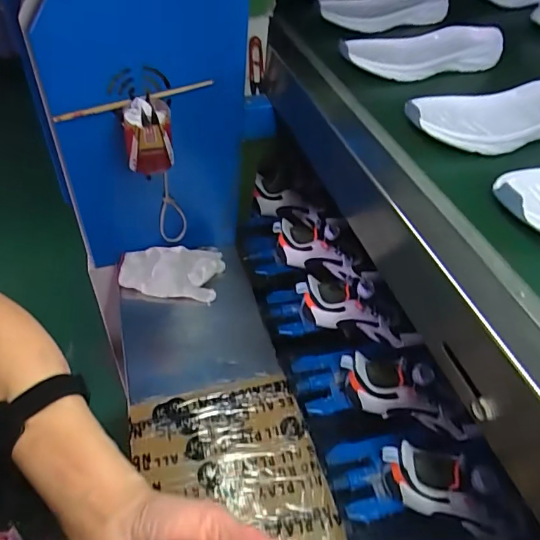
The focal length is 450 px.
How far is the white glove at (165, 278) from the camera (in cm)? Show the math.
Edges: (121, 262), (222, 273)
Physical size: about 18.4 cm
Apparent size = sqrt((222 - 121)^2 + (273 - 262)^2) = 102 px
Depth = focal length * physical size / apparent size = 450 * 18.4 / 102 = 81.2 cm
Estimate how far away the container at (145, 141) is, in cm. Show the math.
Edges: (143, 96), (150, 176)
Physical size: about 11.3 cm
Apparent size = sqrt((150 - 143)^2 + (176 - 96)^2) = 80 px
Depth = focal length * physical size / apparent size = 450 * 11.3 / 80 = 63.6 cm
